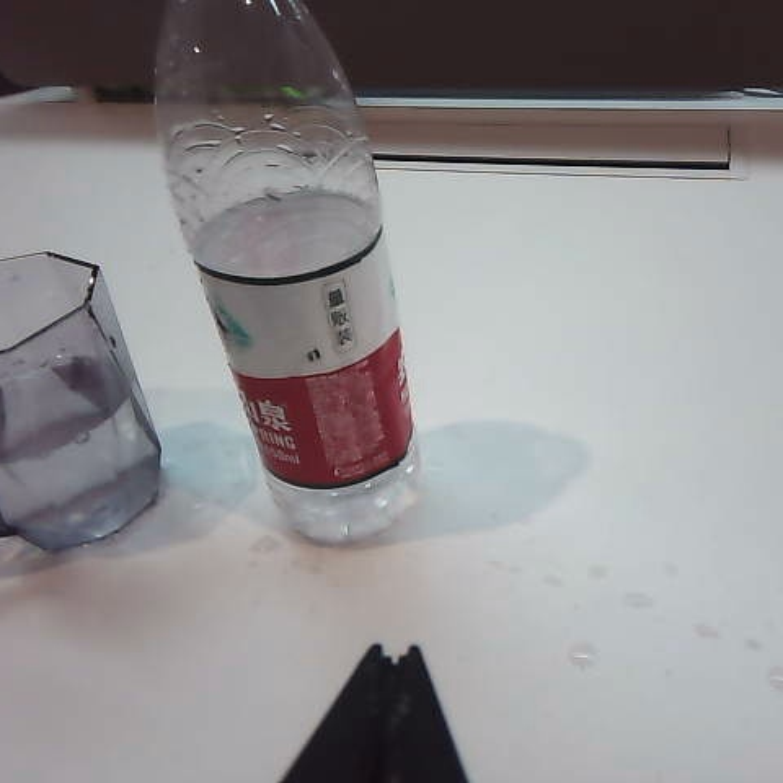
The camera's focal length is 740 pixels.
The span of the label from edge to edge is 0.058 m.
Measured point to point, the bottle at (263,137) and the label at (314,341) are 0.063 m apart.
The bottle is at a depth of 0.211 m.
